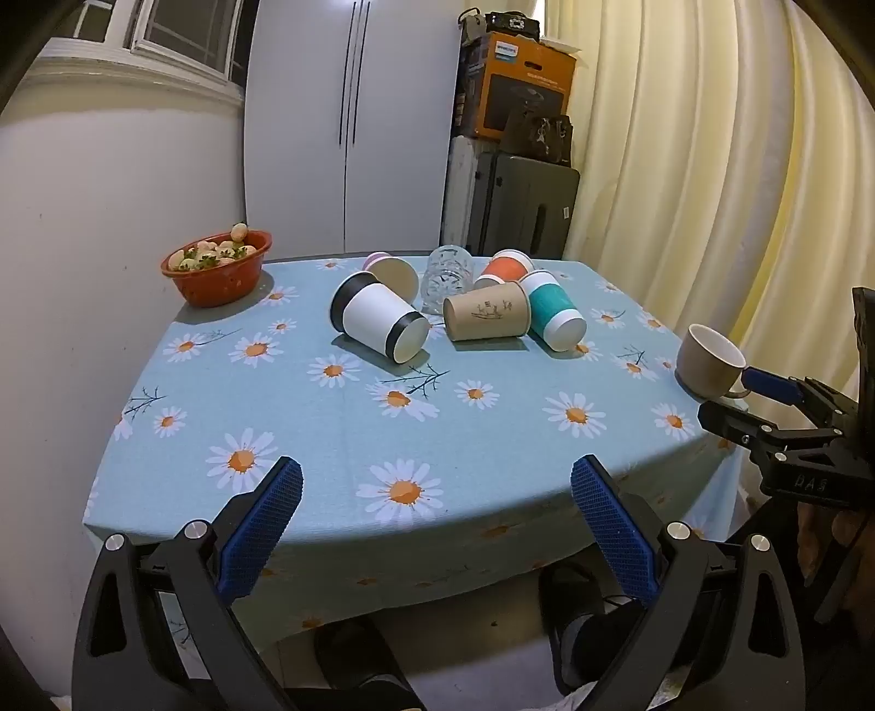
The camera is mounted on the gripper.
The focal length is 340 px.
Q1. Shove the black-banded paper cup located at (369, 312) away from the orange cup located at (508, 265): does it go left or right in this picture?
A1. Left

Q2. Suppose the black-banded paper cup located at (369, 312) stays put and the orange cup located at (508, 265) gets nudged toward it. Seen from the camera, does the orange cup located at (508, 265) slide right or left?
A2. Left

